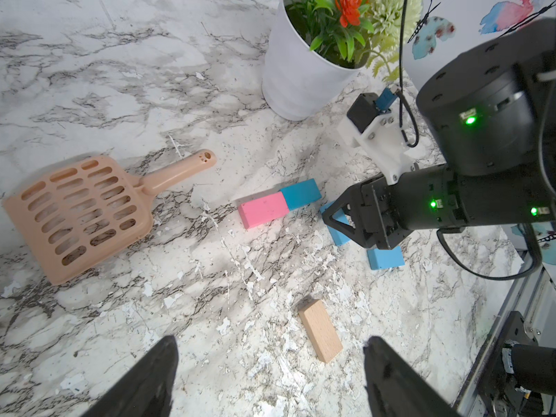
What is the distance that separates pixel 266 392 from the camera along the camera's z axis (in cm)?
24.3

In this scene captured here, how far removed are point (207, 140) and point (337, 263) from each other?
236mm

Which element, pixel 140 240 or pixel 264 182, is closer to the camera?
pixel 140 240

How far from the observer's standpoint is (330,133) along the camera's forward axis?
0.408 metres

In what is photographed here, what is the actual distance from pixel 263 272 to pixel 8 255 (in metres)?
0.234

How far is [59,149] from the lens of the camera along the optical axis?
0.230 metres

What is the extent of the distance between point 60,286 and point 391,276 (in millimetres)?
405

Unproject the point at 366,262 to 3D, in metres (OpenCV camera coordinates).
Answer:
(0.131, 0.075, 0.354)

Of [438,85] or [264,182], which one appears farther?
[264,182]

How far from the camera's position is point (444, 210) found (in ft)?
0.659

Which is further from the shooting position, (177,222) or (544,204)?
(177,222)

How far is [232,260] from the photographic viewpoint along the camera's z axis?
271 millimetres

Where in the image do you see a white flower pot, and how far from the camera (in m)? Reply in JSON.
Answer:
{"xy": [301, 79], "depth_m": 0.293}

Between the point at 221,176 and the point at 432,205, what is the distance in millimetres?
228

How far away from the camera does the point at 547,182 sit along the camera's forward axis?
136 millimetres

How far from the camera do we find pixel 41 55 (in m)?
0.250

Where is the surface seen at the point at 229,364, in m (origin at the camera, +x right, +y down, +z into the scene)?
(-0.050, 0.151, 0.237)

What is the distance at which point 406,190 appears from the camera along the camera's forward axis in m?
0.227

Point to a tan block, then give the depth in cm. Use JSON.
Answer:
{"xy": [321, 330], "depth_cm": 27.4}

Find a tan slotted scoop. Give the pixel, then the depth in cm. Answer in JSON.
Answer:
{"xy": [77, 213], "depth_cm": 20.2}
